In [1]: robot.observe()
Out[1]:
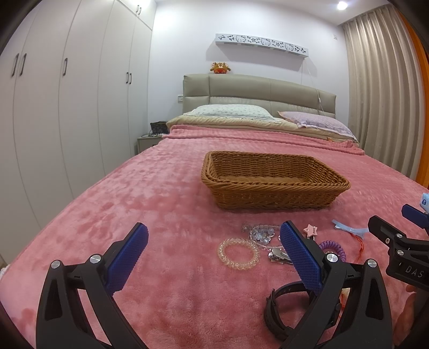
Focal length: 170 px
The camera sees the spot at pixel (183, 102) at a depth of 1.67 metres.
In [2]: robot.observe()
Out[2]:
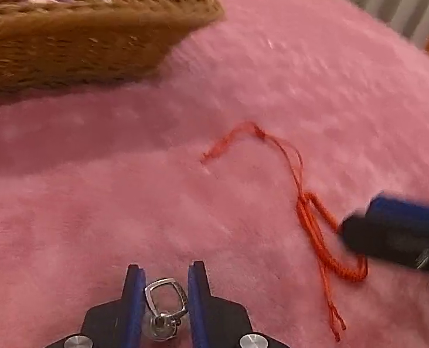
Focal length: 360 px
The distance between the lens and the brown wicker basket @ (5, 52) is 0.15 metres.
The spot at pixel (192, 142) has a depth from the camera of 0.20 metres.
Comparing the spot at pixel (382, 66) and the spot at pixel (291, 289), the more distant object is the spot at pixel (382, 66).
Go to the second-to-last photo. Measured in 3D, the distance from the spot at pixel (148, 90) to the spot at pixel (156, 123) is 0.47 metres.
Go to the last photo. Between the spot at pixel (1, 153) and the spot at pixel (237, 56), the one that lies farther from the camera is the spot at pixel (237, 56).
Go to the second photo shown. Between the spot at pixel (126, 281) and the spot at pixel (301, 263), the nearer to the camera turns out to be the spot at pixel (126, 281).
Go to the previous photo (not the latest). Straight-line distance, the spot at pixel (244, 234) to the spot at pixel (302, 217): 0.11 metres.
